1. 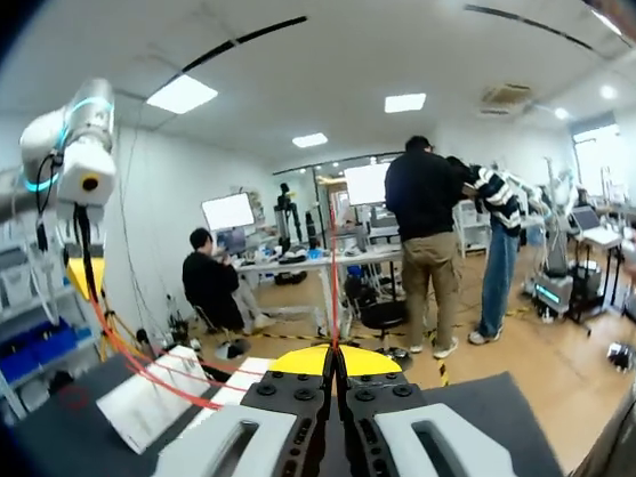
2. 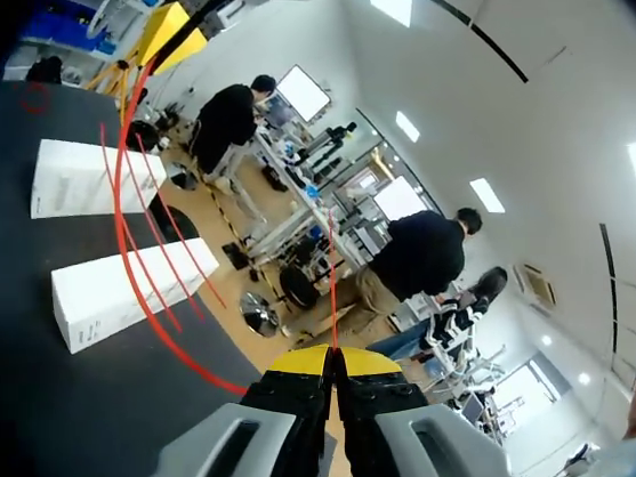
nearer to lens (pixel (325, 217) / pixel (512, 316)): Pixel (325, 217).
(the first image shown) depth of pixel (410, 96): 278 centimeters.
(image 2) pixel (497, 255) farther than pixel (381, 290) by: 227 centimeters.
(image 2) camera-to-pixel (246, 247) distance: 212 centimeters.
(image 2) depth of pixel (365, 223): 227 centimeters.
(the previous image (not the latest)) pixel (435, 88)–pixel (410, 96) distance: 40 centimeters.
